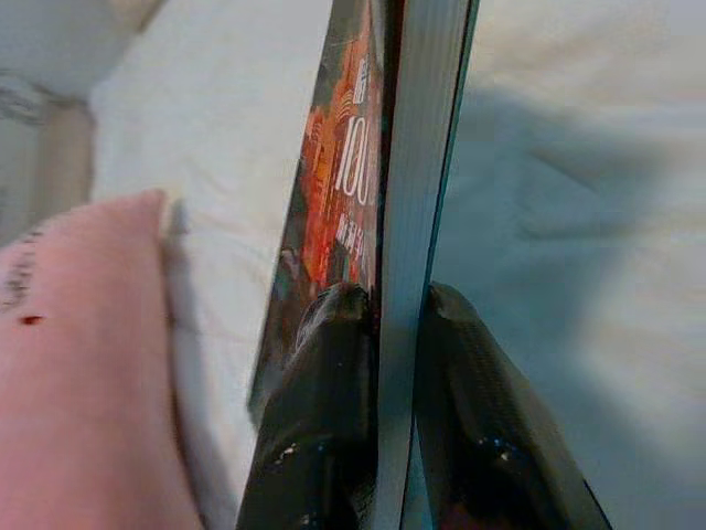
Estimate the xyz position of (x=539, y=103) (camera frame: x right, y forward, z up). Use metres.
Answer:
(0.080, 0.191, 0.069)

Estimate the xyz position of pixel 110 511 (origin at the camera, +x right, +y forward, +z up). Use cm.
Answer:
(-10.5, 19.1, -10.8)

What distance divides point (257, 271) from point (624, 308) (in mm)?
222

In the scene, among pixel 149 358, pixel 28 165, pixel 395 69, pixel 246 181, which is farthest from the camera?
pixel 28 165

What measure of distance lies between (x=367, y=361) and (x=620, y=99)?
0.16 m

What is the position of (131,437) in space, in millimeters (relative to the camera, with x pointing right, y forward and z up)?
(-114, 226, -90)

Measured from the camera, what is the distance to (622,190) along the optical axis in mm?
156

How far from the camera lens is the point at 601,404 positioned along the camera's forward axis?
0.14m

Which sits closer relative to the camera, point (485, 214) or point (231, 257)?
point (485, 214)

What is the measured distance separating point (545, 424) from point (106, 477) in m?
0.21

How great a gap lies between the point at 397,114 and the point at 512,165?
135 mm

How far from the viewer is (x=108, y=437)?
0.22 meters

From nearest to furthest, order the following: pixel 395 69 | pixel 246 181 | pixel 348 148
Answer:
pixel 395 69 → pixel 348 148 → pixel 246 181

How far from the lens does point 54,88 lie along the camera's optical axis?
97.6 centimetres

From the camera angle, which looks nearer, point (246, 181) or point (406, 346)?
point (406, 346)

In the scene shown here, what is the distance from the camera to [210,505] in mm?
229

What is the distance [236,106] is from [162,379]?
29.0cm

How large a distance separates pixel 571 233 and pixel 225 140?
1.171ft

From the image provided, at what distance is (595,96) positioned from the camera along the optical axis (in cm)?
17.5

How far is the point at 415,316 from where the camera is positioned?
0.08 m

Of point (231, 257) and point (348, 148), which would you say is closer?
point (348, 148)

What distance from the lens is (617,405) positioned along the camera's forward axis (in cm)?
13.7

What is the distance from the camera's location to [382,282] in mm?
78
